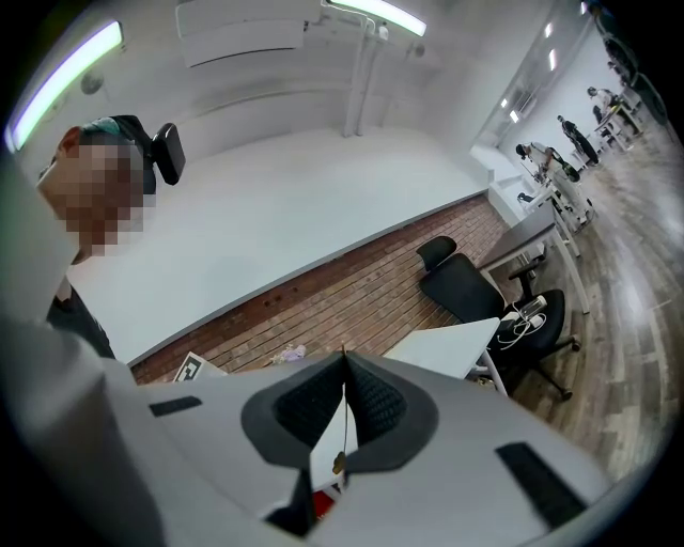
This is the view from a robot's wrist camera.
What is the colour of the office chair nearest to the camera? The office chair is black.
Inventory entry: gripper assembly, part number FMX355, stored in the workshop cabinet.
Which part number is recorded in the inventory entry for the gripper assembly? Part number FMX355.
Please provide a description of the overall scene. The photograph presents a wide-angle view of a bright indoor workspace with white walls, a brick-patterned section and wood-look flooring. Parts of a gripper occupy the foreground, while furniture and a person with a blurred face appear beyond it. Further tables and several figures are visible in the background on the right.
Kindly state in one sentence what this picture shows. The picture shows a fisheye view of an indoor workspace, seen from behind a gripper, with desks, seating and people in the surroundings.
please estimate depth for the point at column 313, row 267 The point at column 313, row 267 sits about 1007 millimetres away.
